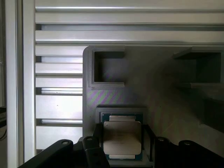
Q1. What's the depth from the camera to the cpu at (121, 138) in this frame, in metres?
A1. About 0.15 m

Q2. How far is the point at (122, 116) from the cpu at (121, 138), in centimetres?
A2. About 2 cm

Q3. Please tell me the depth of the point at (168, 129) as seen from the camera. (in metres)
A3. About 0.16 m

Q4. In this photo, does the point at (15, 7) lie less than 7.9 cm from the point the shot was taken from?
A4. No

